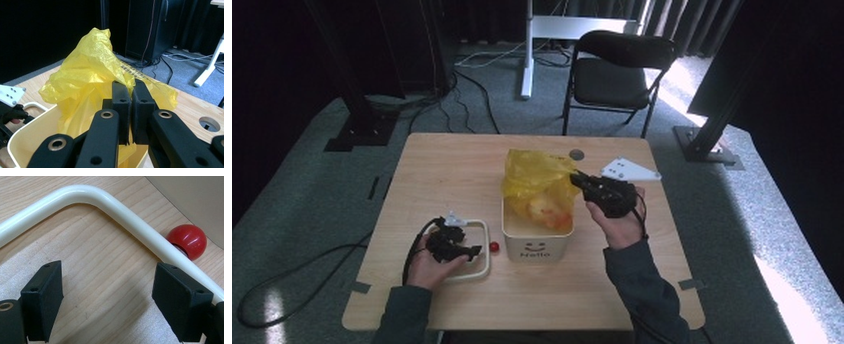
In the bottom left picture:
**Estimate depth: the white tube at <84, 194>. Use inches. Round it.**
5

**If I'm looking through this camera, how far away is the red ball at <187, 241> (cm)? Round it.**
11

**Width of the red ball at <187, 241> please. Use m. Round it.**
0.02

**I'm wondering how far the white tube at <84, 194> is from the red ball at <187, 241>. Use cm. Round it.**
7

